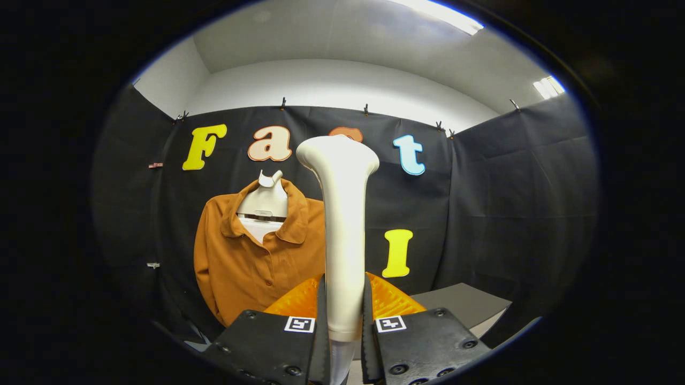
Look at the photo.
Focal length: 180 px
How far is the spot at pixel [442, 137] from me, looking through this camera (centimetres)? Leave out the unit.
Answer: 100.9
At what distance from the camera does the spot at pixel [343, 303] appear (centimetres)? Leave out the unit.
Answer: 10.1
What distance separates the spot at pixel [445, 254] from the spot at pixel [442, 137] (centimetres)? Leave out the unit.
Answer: 88.2
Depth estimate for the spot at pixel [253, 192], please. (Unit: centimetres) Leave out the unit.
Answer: 41.0
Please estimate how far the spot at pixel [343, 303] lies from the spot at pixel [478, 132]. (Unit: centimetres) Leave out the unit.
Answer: 123.7
